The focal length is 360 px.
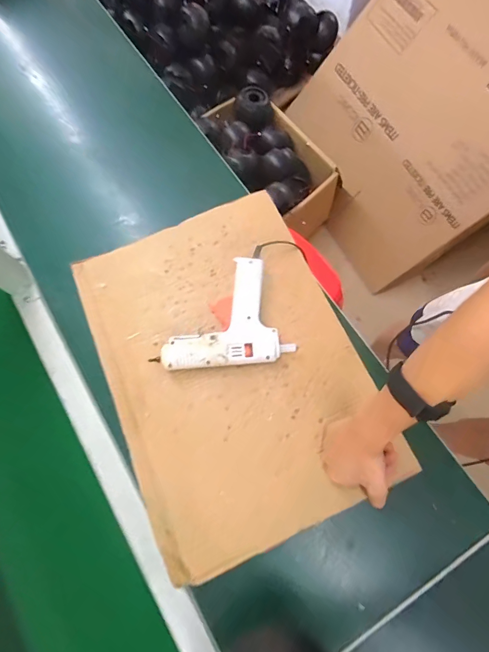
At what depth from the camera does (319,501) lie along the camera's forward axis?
1.596ft

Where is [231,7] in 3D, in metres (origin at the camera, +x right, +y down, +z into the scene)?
(-0.048, -1.191, 1.330)

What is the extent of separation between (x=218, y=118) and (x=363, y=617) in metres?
1.300

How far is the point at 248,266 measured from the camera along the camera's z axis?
544 millimetres

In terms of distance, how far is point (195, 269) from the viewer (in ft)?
1.935

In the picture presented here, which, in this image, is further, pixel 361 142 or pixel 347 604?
pixel 361 142

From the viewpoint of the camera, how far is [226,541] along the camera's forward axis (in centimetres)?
45.9

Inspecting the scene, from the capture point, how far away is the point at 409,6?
113.9cm

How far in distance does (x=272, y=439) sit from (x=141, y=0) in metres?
1.557

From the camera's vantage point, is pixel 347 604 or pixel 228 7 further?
pixel 228 7

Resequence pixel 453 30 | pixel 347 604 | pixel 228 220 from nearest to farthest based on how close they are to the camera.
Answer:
1. pixel 347 604
2. pixel 228 220
3. pixel 453 30

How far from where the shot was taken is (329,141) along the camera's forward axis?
4.388ft

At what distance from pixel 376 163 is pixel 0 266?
1197 millimetres

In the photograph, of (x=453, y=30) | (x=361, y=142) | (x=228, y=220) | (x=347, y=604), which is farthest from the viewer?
(x=361, y=142)

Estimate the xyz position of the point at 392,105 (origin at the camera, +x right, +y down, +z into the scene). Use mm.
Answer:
(503, -749, 1208)

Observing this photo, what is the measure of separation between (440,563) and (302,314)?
1.244ft

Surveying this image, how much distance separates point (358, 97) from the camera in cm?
127.5

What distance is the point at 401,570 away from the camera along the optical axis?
0.460 meters

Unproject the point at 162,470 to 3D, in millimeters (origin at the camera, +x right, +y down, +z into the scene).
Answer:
(-115, 202, 497)

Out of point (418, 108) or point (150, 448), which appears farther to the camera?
point (418, 108)

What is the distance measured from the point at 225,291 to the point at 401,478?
1.223 feet

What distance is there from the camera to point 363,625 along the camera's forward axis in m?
0.434

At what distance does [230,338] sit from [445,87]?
44.95 inches
